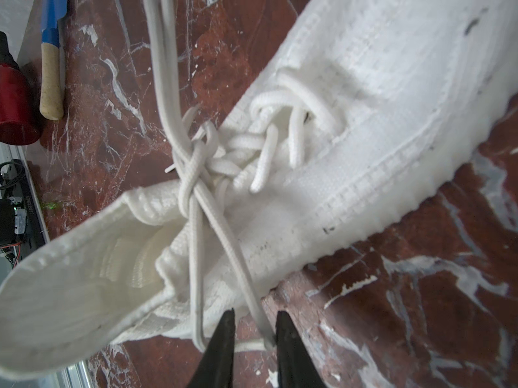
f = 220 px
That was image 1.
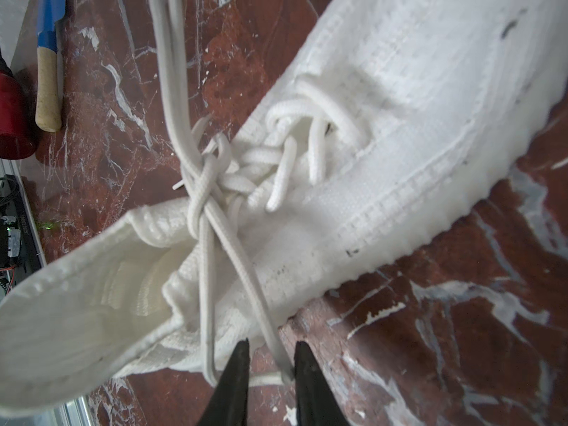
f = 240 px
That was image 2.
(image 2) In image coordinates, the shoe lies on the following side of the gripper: right.
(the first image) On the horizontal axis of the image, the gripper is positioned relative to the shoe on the left.
